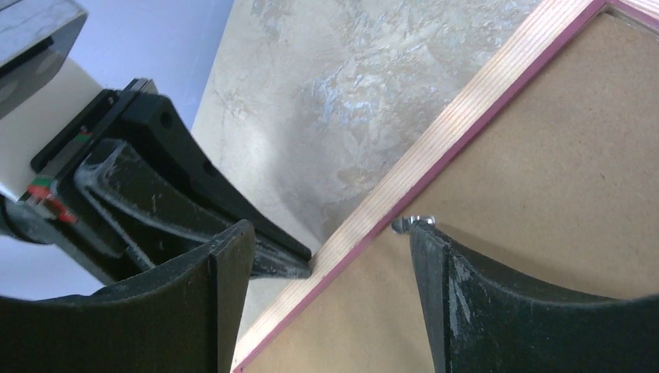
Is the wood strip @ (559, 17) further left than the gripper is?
no
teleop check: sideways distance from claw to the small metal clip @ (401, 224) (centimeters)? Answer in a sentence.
Measured sideways from the fingers, the position of the small metal clip @ (401, 224) is 3.4 cm right.
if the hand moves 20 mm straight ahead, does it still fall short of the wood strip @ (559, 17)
yes
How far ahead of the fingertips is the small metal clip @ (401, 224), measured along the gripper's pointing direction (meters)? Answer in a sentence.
Along the gripper's pointing direction, the small metal clip @ (401, 224) lies ahead of the fingertips by 0.011 m.
